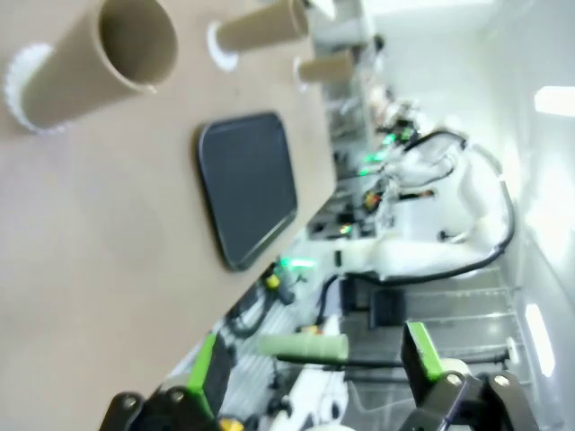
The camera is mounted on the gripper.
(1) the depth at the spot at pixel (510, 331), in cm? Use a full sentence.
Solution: In this image, the depth of the spot at pixel (510, 331) is roughly 323.5 centimetres.
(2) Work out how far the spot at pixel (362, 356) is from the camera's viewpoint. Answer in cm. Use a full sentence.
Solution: In camera coordinates, the spot at pixel (362, 356) has a depth of 381.3 centimetres.
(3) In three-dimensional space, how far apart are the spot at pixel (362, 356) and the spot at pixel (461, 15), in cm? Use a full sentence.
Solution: The distance separating the spot at pixel (362, 356) and the spot at pixel (461, 15) is roughly 459.9 centimetres.
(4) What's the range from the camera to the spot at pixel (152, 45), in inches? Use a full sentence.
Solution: From where the picture was taken, the spot at pixel (152, 45) is about 8.8 inches away.
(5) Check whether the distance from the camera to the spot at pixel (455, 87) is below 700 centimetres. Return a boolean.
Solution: true
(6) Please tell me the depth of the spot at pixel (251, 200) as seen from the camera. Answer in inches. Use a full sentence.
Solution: In this image, the depth of the spot at pixel (251, 200) is roughly 24.8 inches.
